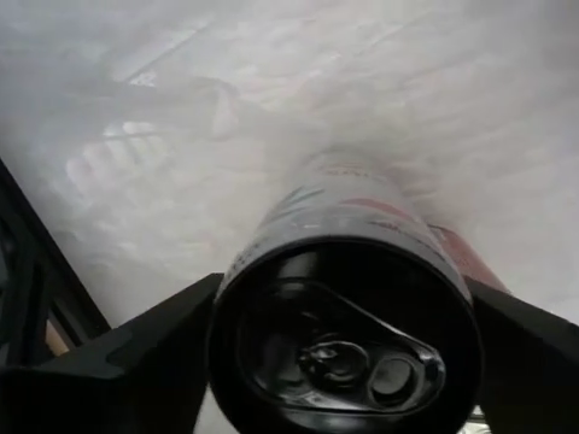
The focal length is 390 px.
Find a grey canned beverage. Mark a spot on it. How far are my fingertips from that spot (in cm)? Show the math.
Where the fingertips would meet: at (331, 288), depth ≈ 11.0 cm
Grey canned beverage: at (346, 351), depth ≈ 7.8 cm
Ahead = object depth − fingertip depth = 7.8 − 11.0 = -3.2 cm
Right of the fingertips ≈ 0.0 cm
Down from the fingertips ≈ 0.7 cm
Total distance = √(ahead² + right² + down²) = √((-3.2)² + 0.0² + 0.7²) = 3.3 cm
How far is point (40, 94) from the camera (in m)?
0.223
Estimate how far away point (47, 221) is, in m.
0.247
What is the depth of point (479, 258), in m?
0.216
